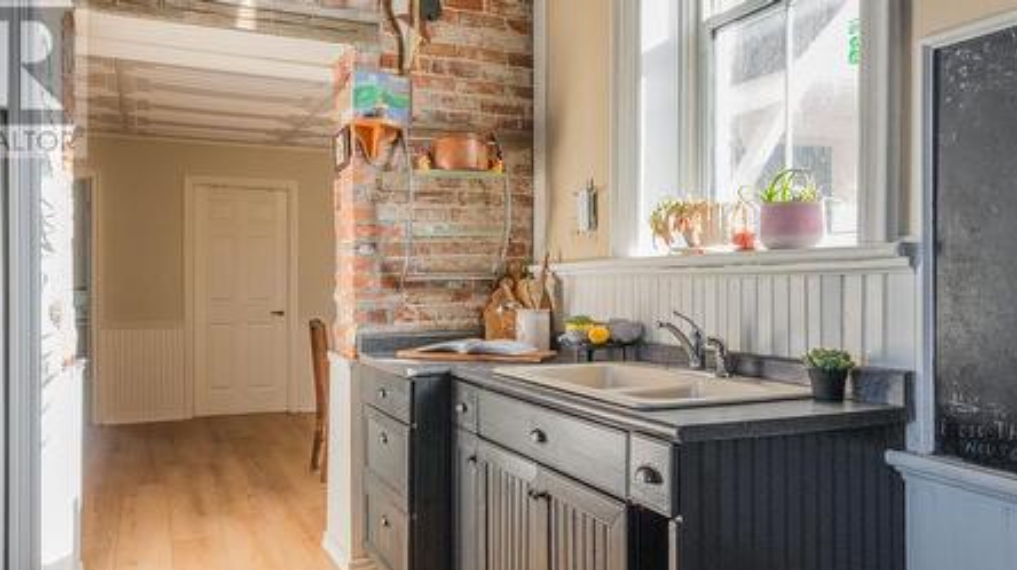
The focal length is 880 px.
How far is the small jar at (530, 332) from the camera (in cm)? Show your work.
Edge pixels: (534, 308), (534, 350)
Real size ≈ 15.5 cm
Size in the image = 350 − 308 = 42 px
Depth = focal length × real size / size in the image = 880 × 15.5 / 42 = 324.8 cm
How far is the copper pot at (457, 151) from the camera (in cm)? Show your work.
Edge pixels: (430, 151), (491, 152)
Real size ≈ 22.6 cm
Size in the image = √((491 − 430)² + (152 − 151)²) = 61 px
Depth = focal length × real size / size in the image = 880 × 22.6 / 61 = 326.0 cm
